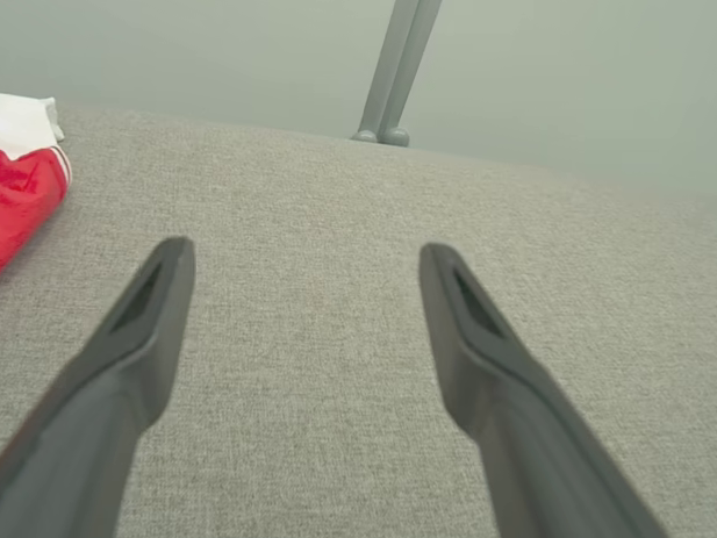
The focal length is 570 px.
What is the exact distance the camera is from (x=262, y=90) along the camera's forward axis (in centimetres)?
70.3

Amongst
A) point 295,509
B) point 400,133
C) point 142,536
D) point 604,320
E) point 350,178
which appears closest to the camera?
point 142,536

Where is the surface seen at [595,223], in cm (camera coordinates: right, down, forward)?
(17.0, -3.4, 43.2)

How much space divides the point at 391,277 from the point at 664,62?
75.2 centimetres

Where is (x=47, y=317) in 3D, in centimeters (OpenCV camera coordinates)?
(-12.7, 2.0, 22.1)

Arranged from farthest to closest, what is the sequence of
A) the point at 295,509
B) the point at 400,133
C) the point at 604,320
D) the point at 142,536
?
the point at 400,133
the point at 604,320
the point at 295,509
the point at 142,536

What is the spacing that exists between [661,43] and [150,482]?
90.1 cm

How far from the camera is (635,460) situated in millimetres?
258

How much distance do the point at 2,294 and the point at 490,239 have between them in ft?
0.89

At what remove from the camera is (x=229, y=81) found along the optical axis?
686 mm

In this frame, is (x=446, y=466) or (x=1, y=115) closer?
(x=446, y=466)

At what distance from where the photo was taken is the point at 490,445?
79 millimetres

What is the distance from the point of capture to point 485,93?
2.654ft

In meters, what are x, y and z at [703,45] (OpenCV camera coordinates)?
(0.494, -0.322, 0.848)

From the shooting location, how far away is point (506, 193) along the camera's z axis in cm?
43.6

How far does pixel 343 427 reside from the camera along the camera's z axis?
0.23 meters

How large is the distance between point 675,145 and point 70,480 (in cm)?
106.7

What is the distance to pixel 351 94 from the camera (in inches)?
29.24

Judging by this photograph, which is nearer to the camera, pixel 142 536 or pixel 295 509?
pixel 142 536

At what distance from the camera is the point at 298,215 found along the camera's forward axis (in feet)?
1.07

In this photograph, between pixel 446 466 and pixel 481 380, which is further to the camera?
pixel 446 466

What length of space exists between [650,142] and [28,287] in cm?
95.0

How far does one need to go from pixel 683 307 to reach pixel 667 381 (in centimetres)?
8.1
